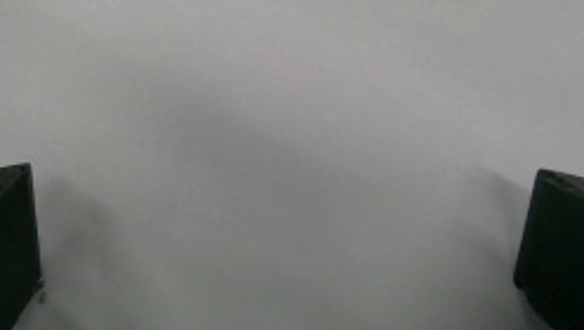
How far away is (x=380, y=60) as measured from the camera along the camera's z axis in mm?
138

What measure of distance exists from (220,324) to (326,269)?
1.11 inches

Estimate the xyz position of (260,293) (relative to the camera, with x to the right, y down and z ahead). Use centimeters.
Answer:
(-0.8, 3.1, 12.3)

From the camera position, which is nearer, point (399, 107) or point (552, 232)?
point (552, 232)

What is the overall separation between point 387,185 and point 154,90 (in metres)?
0.064

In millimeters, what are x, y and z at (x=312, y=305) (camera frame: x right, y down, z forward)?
(4, 33, 123)

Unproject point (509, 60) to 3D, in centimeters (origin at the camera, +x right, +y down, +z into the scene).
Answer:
(5.6, -2.8, 14.1)

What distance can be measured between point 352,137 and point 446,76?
31mm

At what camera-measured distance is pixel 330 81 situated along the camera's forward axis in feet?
0.439

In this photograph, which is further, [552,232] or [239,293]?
[239,293]

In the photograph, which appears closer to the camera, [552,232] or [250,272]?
[552,232]

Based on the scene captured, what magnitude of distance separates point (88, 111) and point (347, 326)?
0.276ft

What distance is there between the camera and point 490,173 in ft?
0.429

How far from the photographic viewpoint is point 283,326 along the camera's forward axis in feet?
0.400

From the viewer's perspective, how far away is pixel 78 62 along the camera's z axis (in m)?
0.132

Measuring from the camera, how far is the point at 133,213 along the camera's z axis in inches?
4.89

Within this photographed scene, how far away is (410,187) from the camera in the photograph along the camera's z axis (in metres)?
0.128

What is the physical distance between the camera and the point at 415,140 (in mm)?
132

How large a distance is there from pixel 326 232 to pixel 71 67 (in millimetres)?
80

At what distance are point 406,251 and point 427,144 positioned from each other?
0.027 m

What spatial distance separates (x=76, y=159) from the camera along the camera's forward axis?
0.126 metres
